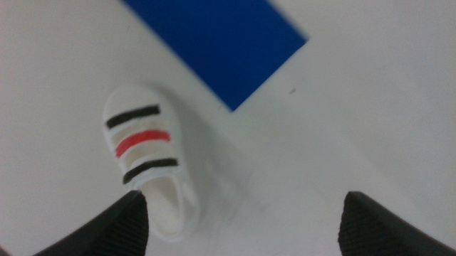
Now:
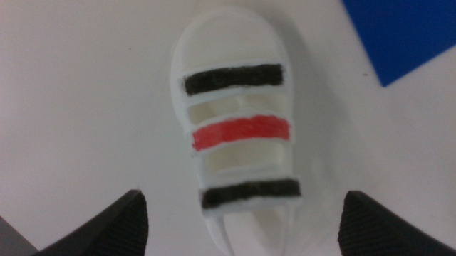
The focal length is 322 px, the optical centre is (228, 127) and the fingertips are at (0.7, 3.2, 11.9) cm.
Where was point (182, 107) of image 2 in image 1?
[109, 138]
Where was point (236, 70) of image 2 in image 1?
[133, 110]
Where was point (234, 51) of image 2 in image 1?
[136, 102]
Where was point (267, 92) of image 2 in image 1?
[155, 118]
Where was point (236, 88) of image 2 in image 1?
[135, 118]
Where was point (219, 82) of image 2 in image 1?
[125, 118]
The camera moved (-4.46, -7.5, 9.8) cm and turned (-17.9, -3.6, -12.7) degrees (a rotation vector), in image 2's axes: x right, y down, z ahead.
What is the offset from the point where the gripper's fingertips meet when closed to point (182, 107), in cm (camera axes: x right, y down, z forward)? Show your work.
Match in image 1: (109, 138)
Lens distortion: small
Without the rotation = (109, 138) rotated by (17.9, 3.6, 12.7) degrees = (138, 11)
Shift in y = 11 - 107 = -96 px
Pixels from centre = 11 - 127 = -116 px
Depth = (focal length * move down - pixels from centre * move ahead) / shift = (322 * (-7.5) - (-116) * 9.8) / (-96) = (-2415 - (-1136.8)) / (-96) = -1278.2 / (-96) = 13.3 cm
Right of the camera = (x - centre x) * depth / focal length = (182 - 228) * 13.3 / 322 = -1.9 cm
Down from the camera = (y - centre y) * depth / focal length = (107 - 127) * 13.3 / 322 = -0.8 cm
From the fingertips = (right, down, depth) - fingertips = (-1.9, -0.8, 13.3) - (0.7, 3.2, 11.9) = (-2.6, -4.0, 1.4) cm
Is that point where the fingertips would close? no
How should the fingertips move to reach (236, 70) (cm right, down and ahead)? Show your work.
Match in image 1: (133, 110)
Lens distortion: small
Without the rotation = (133, 110) rotated by (17.9, 3.6, 12.7) degrees = (166, -14)
Shift in y = -14 - 70 = -84 px
Pixels from centre = -14 - 127 = -141 px
Depth = (focal length * move down - pixels from centre * move ahead) / shift = (322 * (-7.5) - (-141) * 9.8) / (-84) = (-2415 - (-1381.8)) / (-84) = -1033.2 / (-84) = 12.3 cm
Right of the camera = (x - centre x) * depth / focal length = (236 - 228) * 12.3 / 322 = 0.3 cm
Down from the camera = (y - centre y) * depth / focal length = (70 - 127) * 12.3 / 322 = -2.2 cm
From the fingertips = (right, down, depth) - fingertips = (0.3, -2.2, 12.3) - (0.7, 3.2, 11.9) = (-0.4, -5.4, 0.4) cm
Is that point where the fingertips would close? no
